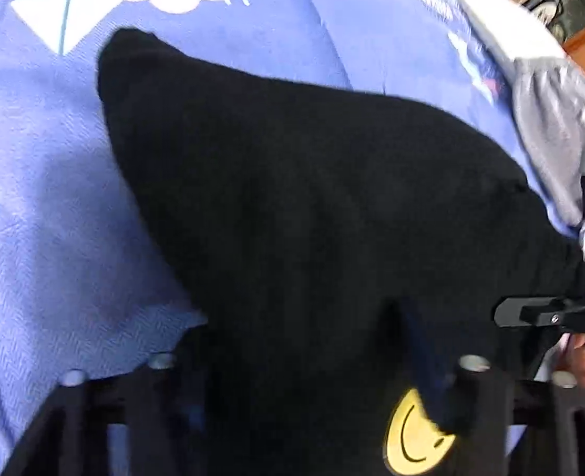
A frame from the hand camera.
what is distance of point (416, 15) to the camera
approx. 37.7 cm

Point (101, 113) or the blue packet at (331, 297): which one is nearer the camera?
I don't see any blue packet in this image.

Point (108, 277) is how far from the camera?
approx. 11.5 cm

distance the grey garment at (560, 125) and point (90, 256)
approx. 72.2 cm

